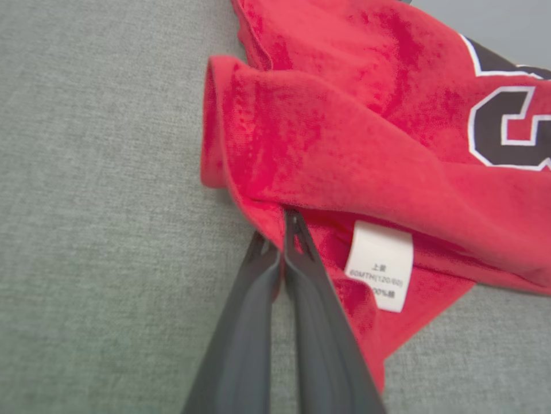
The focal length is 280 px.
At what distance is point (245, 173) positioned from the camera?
9.0 centimetres

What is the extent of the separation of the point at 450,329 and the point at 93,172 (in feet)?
0.536

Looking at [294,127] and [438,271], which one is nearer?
[294,127]

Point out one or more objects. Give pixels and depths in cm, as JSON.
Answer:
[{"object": "garment", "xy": [381, 143], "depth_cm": 9.0}]

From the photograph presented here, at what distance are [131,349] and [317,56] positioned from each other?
15.5 centimetres

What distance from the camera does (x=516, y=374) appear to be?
11.5 cm

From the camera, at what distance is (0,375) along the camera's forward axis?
0.276ft

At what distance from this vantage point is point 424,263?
121 mm

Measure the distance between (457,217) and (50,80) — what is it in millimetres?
188

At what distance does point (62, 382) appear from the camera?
0.284 ft

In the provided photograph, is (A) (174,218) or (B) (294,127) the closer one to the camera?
(B) (294,127)

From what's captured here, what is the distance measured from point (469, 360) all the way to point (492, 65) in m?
0.141

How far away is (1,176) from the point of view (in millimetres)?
108

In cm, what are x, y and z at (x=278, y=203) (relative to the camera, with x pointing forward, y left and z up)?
(9.7, -0.1, 0.1)

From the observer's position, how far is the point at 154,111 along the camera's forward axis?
0.134m

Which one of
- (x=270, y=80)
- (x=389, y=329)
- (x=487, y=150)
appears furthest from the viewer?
(x=487, y=150)

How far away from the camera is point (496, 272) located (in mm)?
122

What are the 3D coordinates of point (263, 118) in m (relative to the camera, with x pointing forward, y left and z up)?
(0.086, 0.004, 0.027)
